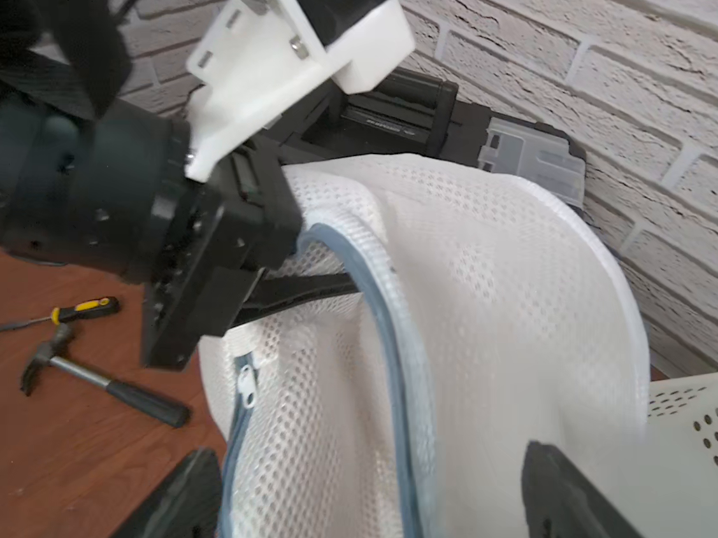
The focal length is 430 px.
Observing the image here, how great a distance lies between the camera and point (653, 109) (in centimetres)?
40.2

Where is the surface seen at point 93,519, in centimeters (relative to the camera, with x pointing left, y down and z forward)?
(21.0, 18.4, 36.7)

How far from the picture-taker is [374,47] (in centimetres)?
15.1

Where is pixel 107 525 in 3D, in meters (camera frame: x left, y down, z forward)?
(0.198, 0.187, 0.365)

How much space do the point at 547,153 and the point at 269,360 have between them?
1.168 feet

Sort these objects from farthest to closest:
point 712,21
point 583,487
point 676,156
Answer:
point 676,156 > point 712,21 > point 583,487

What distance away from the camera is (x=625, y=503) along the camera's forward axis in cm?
39.1

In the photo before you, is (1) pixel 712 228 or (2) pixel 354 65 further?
(1) pixel 712 228

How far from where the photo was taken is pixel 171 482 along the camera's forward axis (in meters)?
0.09

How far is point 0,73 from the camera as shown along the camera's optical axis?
11.9cm

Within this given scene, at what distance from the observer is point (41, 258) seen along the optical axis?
0.14 m

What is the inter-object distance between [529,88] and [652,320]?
0.974 feet

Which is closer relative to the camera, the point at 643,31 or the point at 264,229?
the point at 264,229

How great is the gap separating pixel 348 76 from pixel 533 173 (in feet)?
0.94

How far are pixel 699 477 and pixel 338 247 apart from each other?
46.7cm

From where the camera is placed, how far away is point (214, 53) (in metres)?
0.15

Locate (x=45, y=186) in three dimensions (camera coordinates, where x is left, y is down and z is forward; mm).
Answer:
(92, -23, 128)

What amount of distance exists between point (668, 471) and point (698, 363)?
0.15 m

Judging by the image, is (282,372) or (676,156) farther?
(676,156)

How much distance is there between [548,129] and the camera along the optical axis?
43.6 centimetres

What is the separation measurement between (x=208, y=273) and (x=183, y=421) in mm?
322

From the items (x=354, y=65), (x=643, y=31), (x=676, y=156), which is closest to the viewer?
(x=354, y=65)

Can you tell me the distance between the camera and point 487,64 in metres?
0.51
